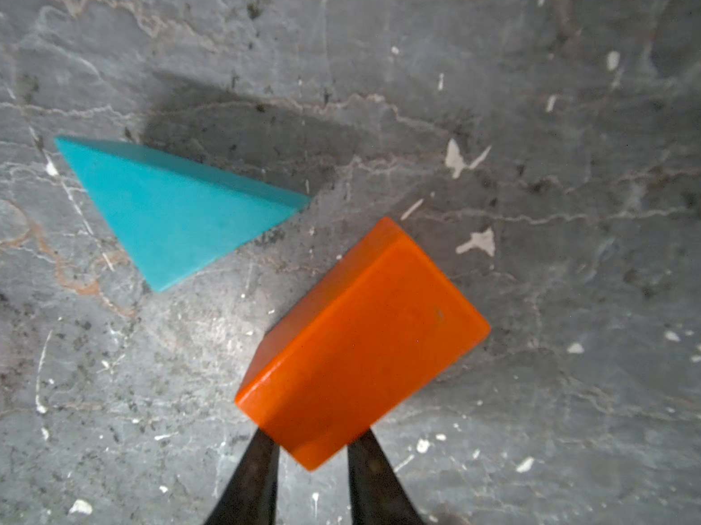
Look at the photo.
### Verify: TCP axis passes within 3 cm of the teal triangle. Reply YES or NO.
NO

### Q: in the end effector's frame, how should the end effector translate to align with the orange bar located at (385, 322) (centimeters)? Number only. Positive means left and up.
(-1, +5)

### Depth to the orange bar located at (385, 322), please. Use centimeters. Number only.
7

